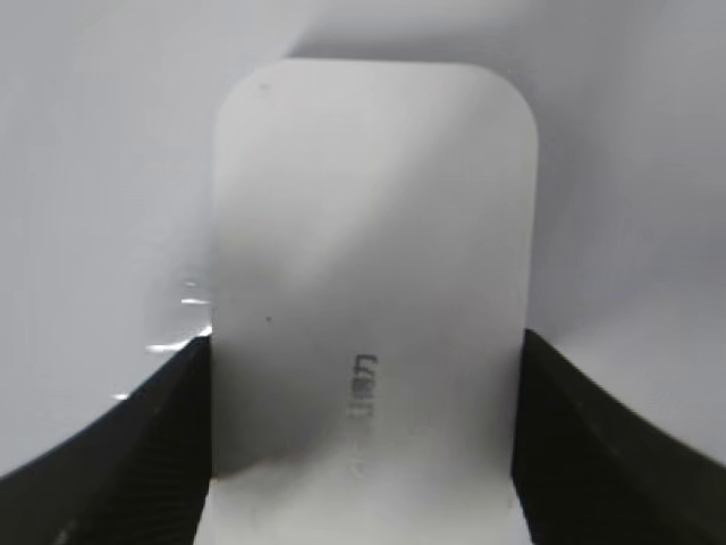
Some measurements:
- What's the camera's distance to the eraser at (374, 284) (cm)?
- About 10.4 centimeters
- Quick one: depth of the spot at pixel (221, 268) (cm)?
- About 10.5 centimeters
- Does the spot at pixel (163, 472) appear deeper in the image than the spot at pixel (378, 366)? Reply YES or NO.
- NO
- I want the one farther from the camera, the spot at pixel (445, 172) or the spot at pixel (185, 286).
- The spot at pixel (185, 286)
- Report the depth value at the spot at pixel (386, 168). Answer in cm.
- About 10.2 centimeters
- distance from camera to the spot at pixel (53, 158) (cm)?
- About 14.3 centimeters
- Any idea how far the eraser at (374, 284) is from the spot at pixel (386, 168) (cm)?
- About 2.2 centimeters
